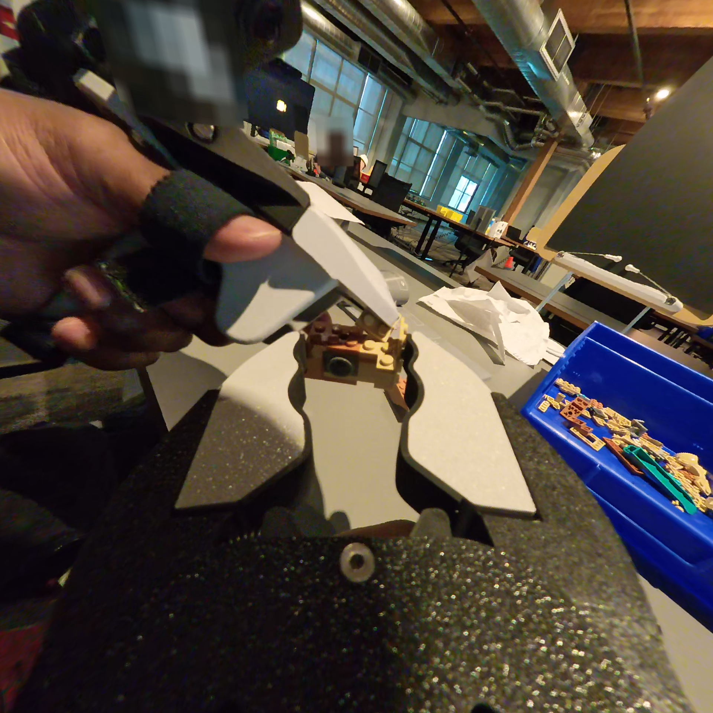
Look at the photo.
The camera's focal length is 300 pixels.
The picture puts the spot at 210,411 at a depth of eight centimetres.
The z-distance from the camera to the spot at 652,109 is four hundred twenty-two centimetres.
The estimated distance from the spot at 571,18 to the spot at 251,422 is five hundred ninety centimetres.
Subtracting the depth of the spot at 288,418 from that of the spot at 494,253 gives four hundred seventy-nine centimetres.
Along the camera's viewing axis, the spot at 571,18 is three hundred fifty-four centimetres out.
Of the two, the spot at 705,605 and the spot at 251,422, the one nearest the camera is the spot at 251,422.
